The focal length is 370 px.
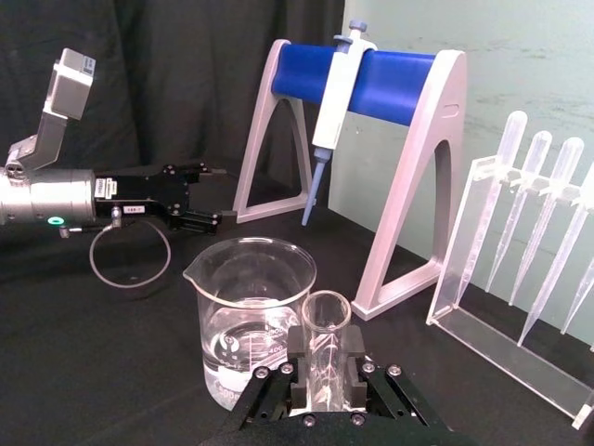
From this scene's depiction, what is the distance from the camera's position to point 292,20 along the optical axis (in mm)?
817

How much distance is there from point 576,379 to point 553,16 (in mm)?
555

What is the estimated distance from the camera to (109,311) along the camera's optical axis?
39.0 cm

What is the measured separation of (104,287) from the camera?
0.42 metres

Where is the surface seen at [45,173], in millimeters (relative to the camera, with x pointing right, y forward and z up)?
(-248, 358, 50)

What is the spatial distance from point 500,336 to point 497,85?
19.25 inches

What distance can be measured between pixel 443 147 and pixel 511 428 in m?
0.26

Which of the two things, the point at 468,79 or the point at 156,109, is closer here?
the point at 468,79

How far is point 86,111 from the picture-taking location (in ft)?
2.30

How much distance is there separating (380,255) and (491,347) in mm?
144

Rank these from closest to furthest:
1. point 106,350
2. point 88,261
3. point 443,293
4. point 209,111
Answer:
point 106,350 → point 443,293 → point 88,261 → point 209,111

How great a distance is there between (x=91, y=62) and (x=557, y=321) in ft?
2.66

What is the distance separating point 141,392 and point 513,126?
384 mm

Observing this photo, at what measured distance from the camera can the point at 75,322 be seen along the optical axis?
0.37m

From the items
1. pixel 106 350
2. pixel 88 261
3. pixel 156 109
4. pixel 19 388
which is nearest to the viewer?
pixel 19 388

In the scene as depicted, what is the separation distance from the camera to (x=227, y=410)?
29.6 cm

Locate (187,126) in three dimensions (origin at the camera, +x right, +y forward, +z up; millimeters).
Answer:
(-250, 842, 224)

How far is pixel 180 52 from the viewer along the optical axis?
0.76 m

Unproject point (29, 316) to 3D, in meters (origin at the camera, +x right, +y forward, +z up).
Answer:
(-0.277, 0.376, -0.096)

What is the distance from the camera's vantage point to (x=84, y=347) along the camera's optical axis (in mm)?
344

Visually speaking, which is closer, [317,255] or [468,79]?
[317,255]

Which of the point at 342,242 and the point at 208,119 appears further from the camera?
the point at 208,119

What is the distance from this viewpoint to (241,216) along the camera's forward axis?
23.42 inches
